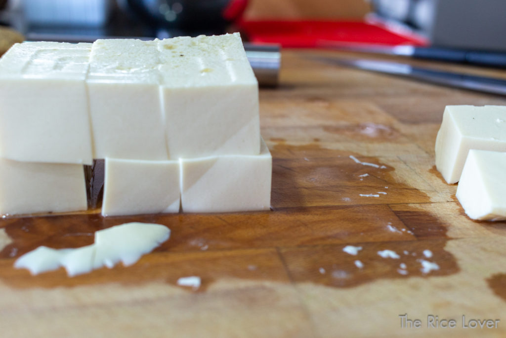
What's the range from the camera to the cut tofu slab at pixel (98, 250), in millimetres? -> I'd estimate 223 millimetres.
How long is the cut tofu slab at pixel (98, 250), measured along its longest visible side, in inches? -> It's 1.9 inches long.
